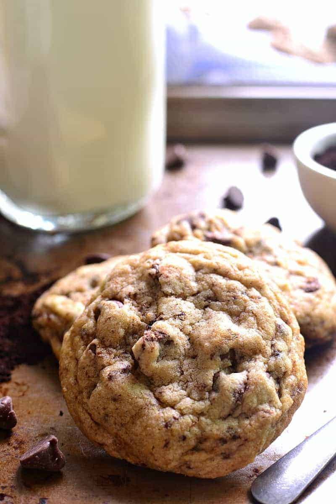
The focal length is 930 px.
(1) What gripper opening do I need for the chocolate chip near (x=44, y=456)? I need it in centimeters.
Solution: Around 0.9 centimeters, I'd say.
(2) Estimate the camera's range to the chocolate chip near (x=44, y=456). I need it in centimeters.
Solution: Maybe 27.1 centimeters.
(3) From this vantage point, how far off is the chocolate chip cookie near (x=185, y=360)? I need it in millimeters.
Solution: About 270 millimeters.
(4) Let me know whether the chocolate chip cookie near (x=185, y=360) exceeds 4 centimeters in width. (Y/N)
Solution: Y
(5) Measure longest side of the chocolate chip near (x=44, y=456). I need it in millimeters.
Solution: About 13 millimeters, I think.
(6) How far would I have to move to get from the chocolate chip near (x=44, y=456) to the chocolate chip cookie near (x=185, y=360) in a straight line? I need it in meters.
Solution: Around 0.050 meters.
